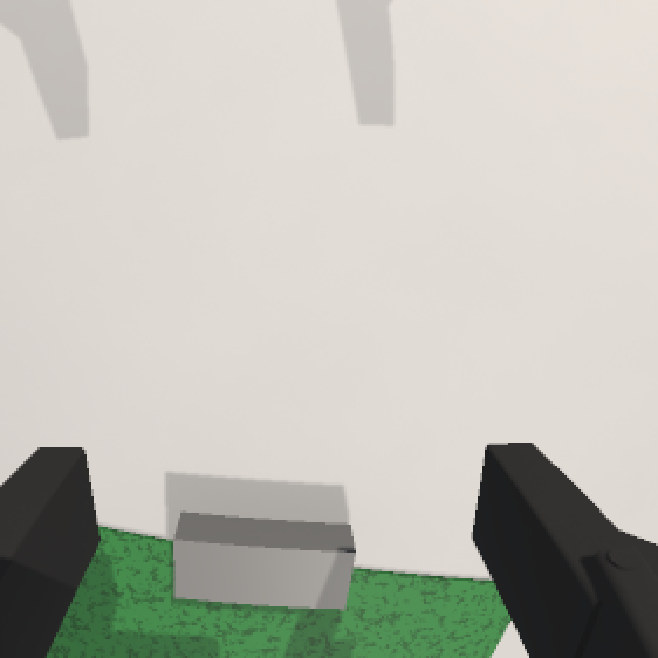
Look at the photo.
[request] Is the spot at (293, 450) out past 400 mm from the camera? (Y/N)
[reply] N
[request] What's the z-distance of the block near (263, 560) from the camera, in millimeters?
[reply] about 181 mm
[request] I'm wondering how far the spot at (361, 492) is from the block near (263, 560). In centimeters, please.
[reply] about 4.2 cm
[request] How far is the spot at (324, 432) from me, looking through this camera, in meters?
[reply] about 0.191 m
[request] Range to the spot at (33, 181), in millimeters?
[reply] about 162 mm
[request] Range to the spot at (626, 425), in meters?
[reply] about 0.201 m
